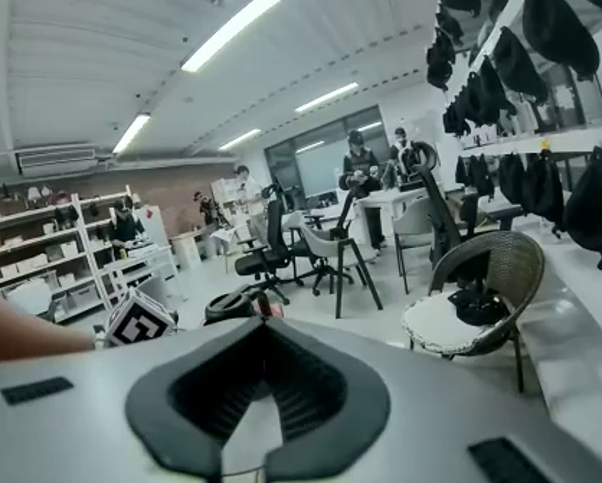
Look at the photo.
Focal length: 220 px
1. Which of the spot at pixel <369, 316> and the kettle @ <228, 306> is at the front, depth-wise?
kettle @ <228, 306>
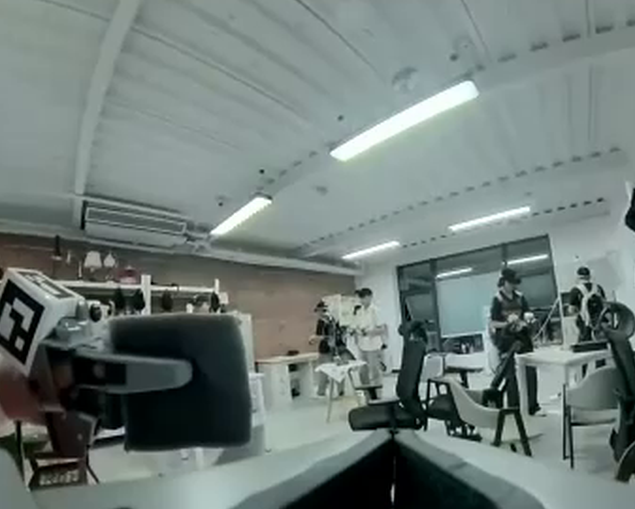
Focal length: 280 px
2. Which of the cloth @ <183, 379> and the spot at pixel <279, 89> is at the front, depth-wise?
cloth @ <183, 379>
